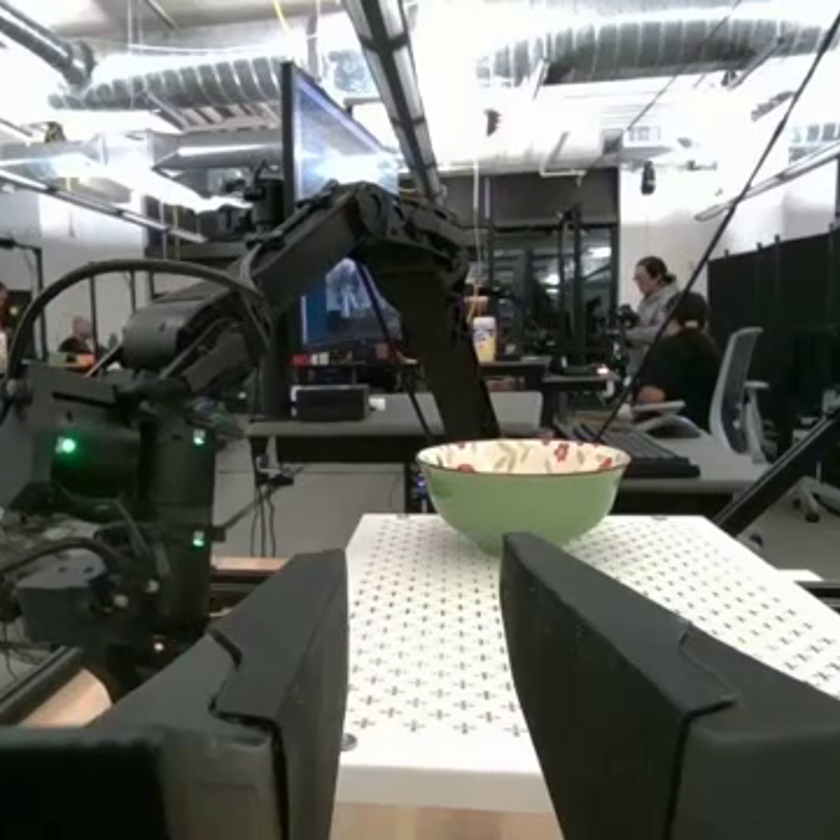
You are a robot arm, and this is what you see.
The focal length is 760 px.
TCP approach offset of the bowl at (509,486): 25.9 centimetres
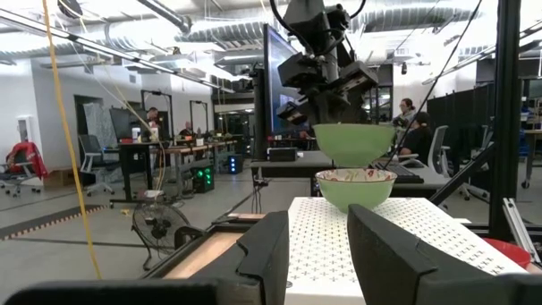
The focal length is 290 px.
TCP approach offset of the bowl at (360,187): 25.6 centimetres
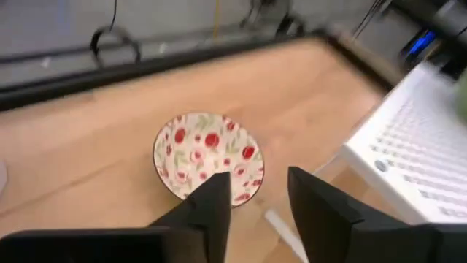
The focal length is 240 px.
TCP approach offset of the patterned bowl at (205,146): 18.2 centimetres
